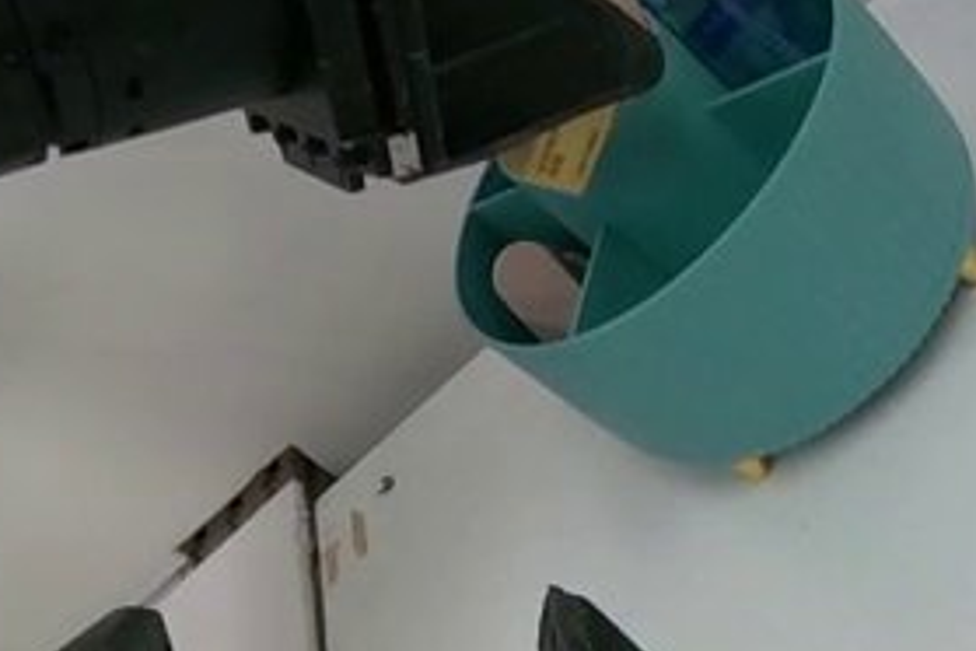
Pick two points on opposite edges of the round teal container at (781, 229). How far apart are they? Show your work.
Physical size ~ 13.2 cm
Edge pixels: (552, 386), (921, 85)
Size in the image = sqrt((921 - 552)**2 + (386 - 85)**2) = 476 px
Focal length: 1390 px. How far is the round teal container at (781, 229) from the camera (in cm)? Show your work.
Depth = focal length * physical size / size in the image = 1390 * 13.2 / 476 = 38.5 cm
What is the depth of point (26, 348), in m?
0.640
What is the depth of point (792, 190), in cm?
35.7
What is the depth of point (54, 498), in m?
0.700
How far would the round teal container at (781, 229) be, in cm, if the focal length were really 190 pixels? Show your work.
Depth = focal length * physical size / size in the image = 190 * 13.2 / 476 = 5.3 cm
